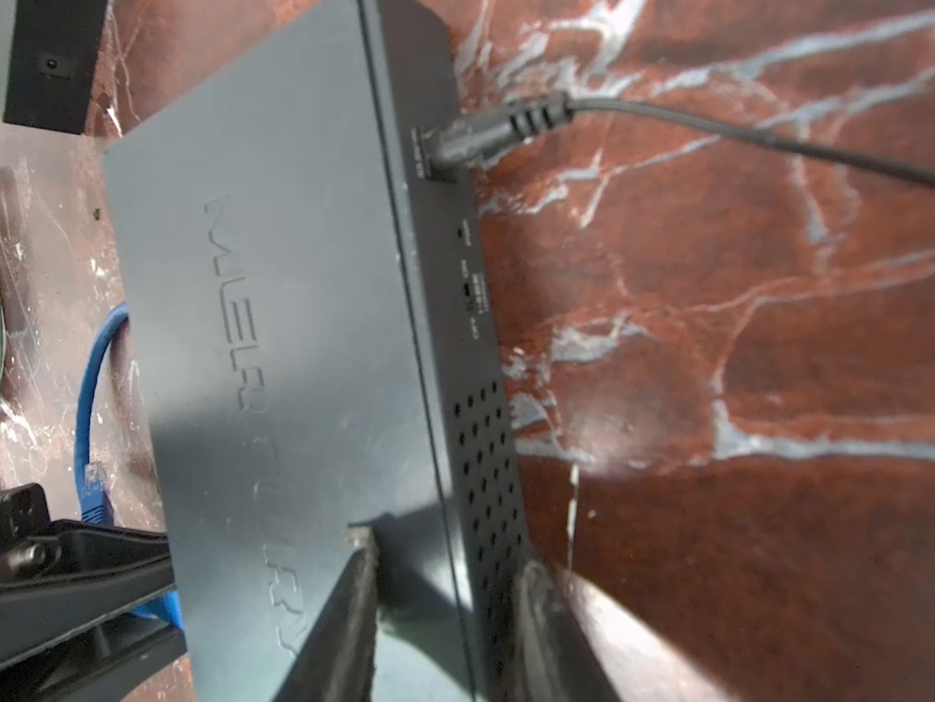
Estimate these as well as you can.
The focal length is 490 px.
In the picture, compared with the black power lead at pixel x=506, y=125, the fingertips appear lower.
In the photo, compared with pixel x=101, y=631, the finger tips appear higher.
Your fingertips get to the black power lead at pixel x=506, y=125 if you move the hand 1.2 cm to the right, 7.5 cm up and 2.3 cm forward.
